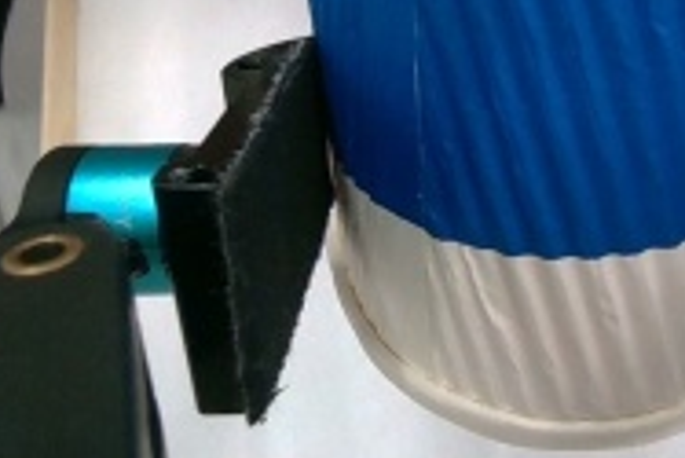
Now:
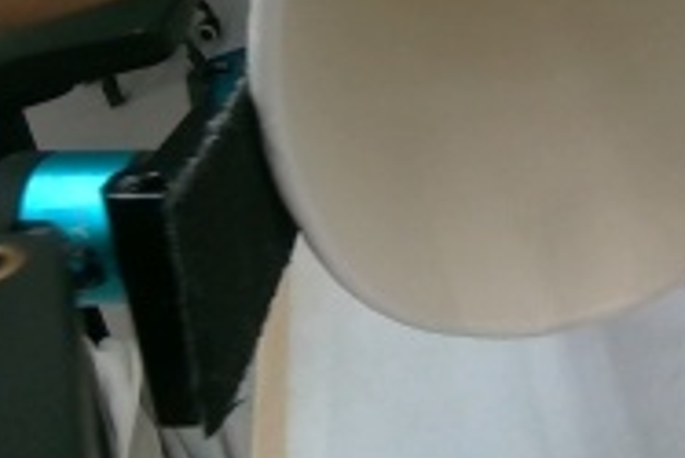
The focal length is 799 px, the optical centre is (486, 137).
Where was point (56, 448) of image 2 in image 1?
on the gripper
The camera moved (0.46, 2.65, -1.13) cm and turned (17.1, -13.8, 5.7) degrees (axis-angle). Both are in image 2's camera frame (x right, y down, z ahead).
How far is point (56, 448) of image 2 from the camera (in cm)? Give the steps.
Same point in image 1: it moves with the camera, so can't triangulate
Depth by eye ≈ 5.0 cm
